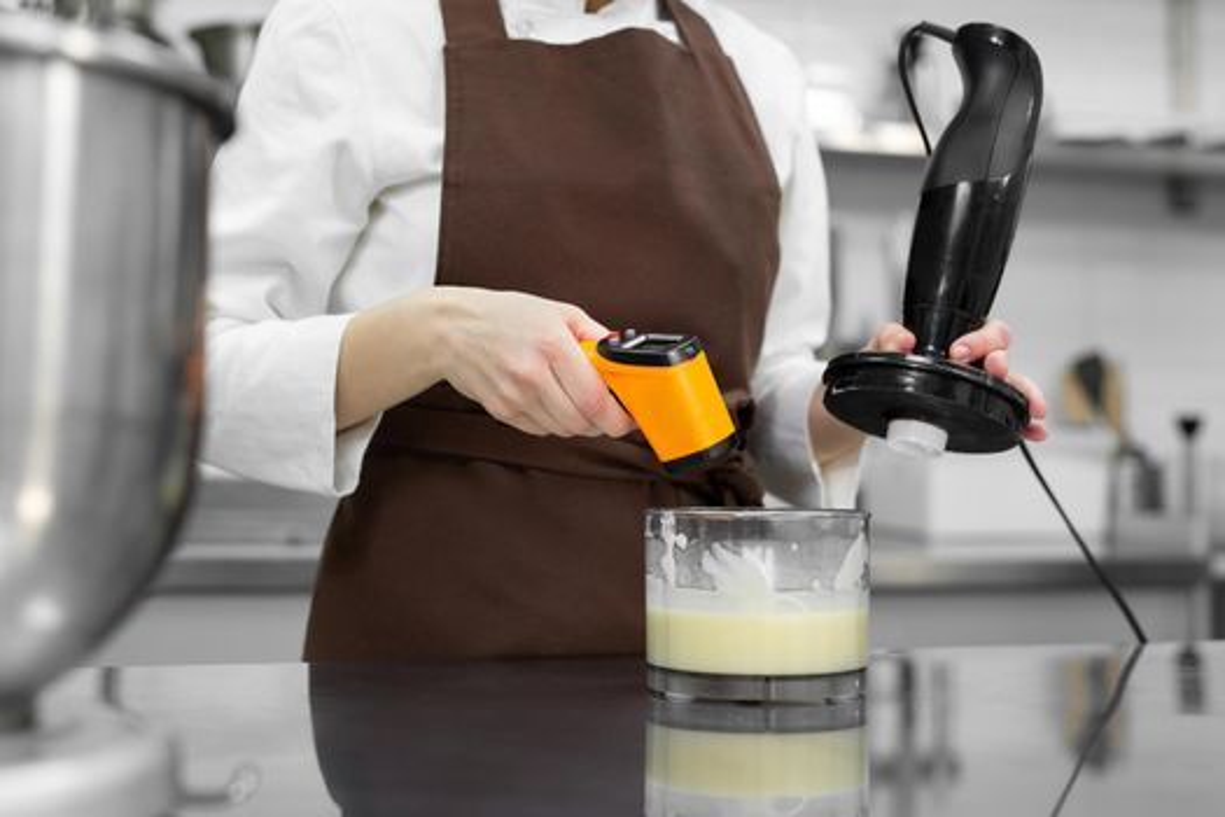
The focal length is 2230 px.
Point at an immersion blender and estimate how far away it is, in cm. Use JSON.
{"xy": [960, 271], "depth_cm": 144.8}
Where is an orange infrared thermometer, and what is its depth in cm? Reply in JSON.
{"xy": [668, 395], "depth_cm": 130.4}
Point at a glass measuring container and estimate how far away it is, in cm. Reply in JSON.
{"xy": [757, 603], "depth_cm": 127.1}
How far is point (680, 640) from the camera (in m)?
1.29
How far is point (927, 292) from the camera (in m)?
1.46
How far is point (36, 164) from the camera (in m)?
0.97
